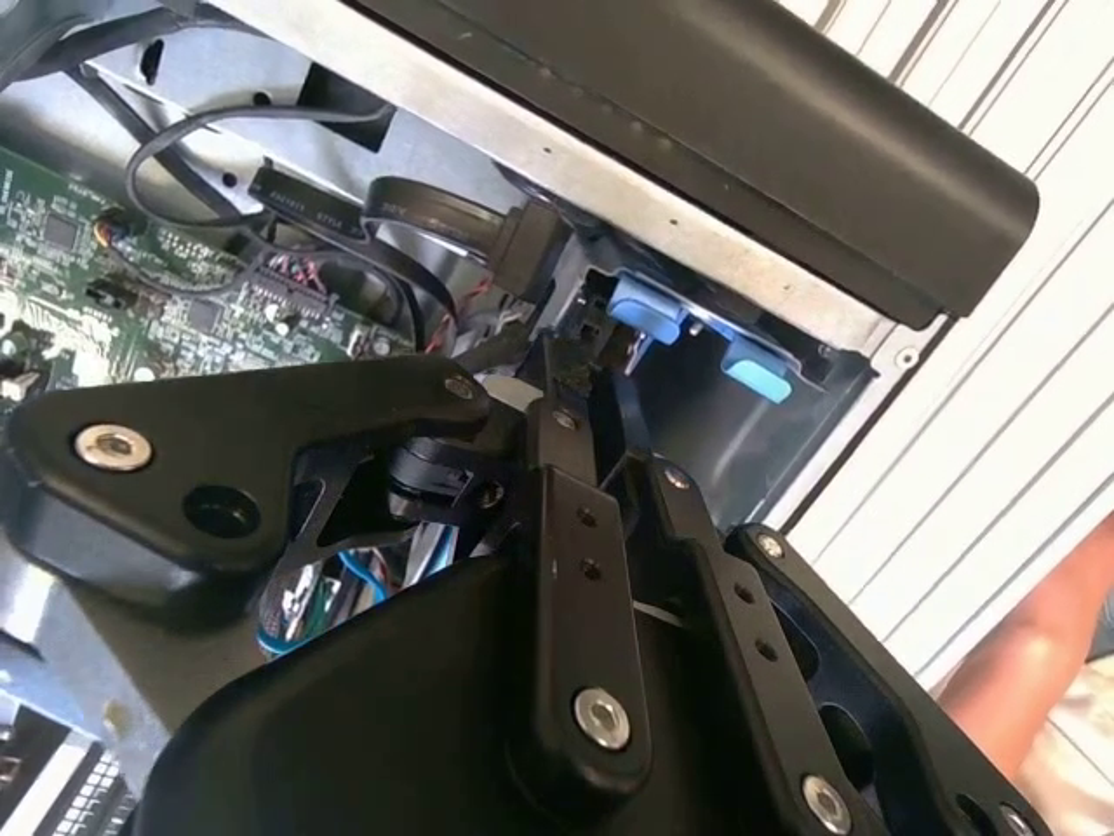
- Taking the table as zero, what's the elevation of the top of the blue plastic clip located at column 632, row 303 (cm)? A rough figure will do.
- Its top is 16 centimeters up.
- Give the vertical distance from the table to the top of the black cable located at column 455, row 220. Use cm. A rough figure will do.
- Its top is 19 centimeters up.
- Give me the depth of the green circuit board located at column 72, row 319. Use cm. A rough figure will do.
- I'd say 28 centimeters.
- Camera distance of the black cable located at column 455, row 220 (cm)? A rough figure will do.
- I'd estimate 11 centimeters.
